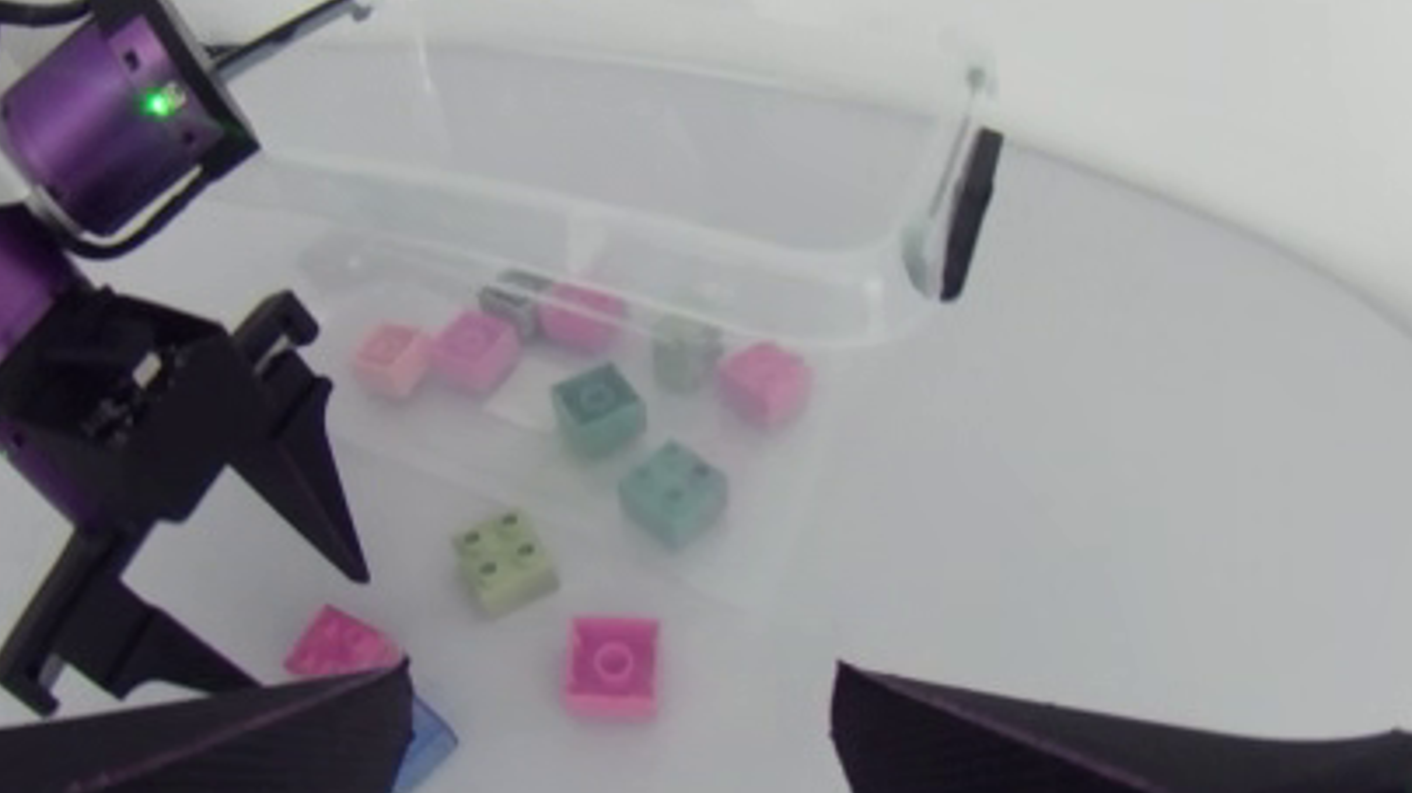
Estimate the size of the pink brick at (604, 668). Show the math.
True span ≈ 3.0 cm
Opposite edges: (567, 668), (655, 668)
Span in pixels = 655 − 567 = 88 px
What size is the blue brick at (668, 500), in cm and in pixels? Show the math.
True span ≈ 3.6 cm
Opposite edges: (643, 526), (708, 462)
Span in pixels = √((708 − 643)² + (526 − 462)²) = 91 px
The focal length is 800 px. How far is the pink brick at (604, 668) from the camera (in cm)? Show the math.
Depth = focal length × true span ÷ span in pixels = 800 × 3.0 ÷ 88 = 27.3 cm
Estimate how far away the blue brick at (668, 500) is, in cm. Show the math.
Depth = focal length × true span ÷ span in pixels = 800 × 3.6 ÷ 91 = 31.6 cm
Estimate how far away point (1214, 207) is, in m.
0.467
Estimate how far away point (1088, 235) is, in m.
0.445
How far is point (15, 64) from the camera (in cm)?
100.4
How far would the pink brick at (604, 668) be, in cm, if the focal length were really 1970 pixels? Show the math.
Depth = focal length × true span ÷ span in pixels = 1970 × 3.0 ÷ 88 = 67.2 cm
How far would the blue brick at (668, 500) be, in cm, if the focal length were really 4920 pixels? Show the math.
Depth = focal length × true span ÷ span in pixels = 4920 × 3.6 ÷ 91 = 194.6 cm
